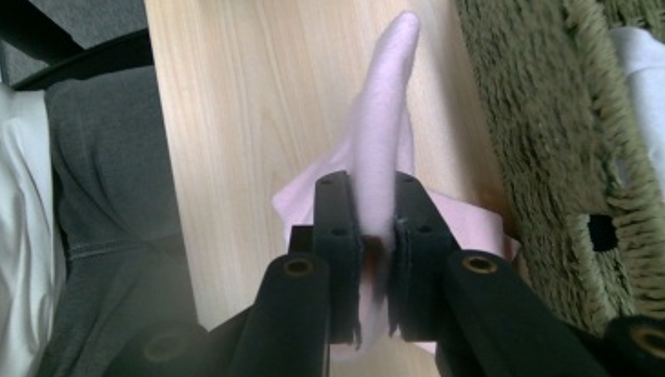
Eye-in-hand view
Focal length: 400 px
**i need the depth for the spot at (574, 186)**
Its depth is about 0.141 m.

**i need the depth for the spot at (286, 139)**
Its depth is about 0.254 m.

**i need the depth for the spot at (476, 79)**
Its depth is about 0.229 m.

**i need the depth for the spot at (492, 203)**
Its depth is about 0.228 m.

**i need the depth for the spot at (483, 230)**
Its depth is about 0.209 m.

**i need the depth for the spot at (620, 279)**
Its depth is about 0.208 m.

